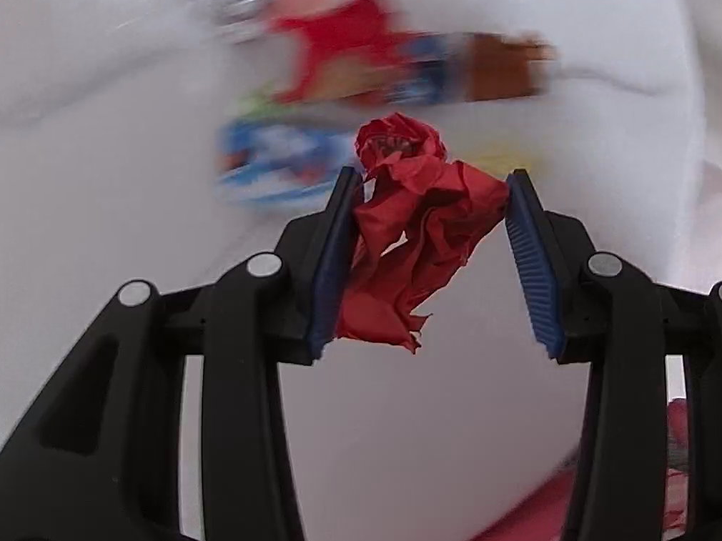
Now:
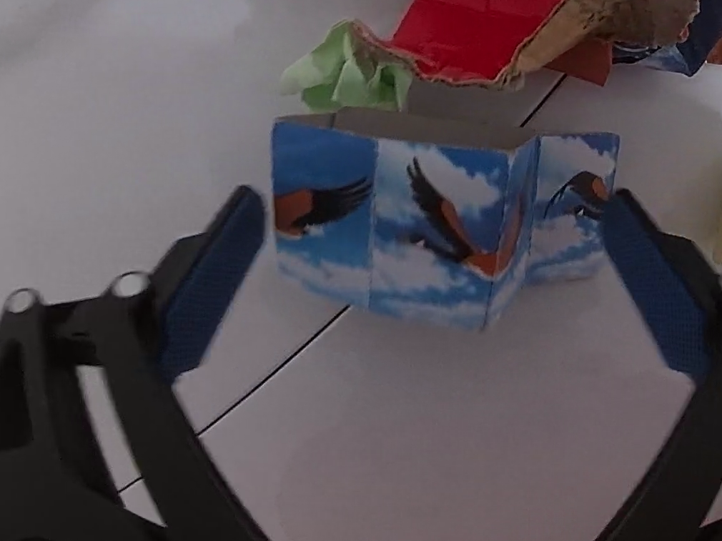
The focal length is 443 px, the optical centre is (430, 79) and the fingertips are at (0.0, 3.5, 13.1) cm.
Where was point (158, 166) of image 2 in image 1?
[162, 159]
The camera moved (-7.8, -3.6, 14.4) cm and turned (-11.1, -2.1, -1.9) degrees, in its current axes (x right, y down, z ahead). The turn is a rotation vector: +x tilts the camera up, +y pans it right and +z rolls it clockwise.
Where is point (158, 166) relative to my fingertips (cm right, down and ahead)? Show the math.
Match in image 1: (162, 159)
Lens distortion: too large to triangulate
Estimated depth: about 14.7 cm
Right of the camera: about -10.7 cm
Down from the camera: about 3.4 cm
From the fingertips = (right, down, depth) - fingertips = (-10.7, 3.4, 14.7) - (0.0, 3.5, 13.1) = (-10.7, -0.1, 1.6) cm
If I closed now, would that point be between the fingertips? no
